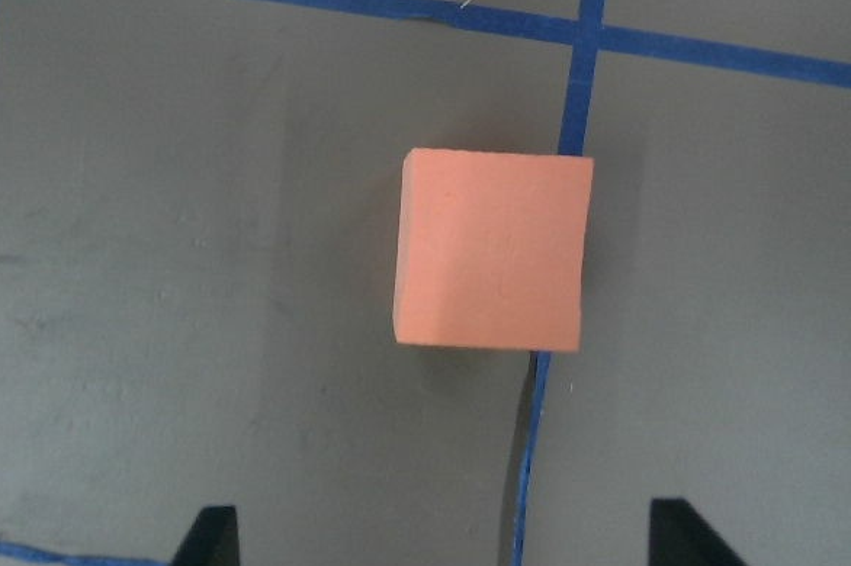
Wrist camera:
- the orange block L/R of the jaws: Right
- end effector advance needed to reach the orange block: 2.4 inches
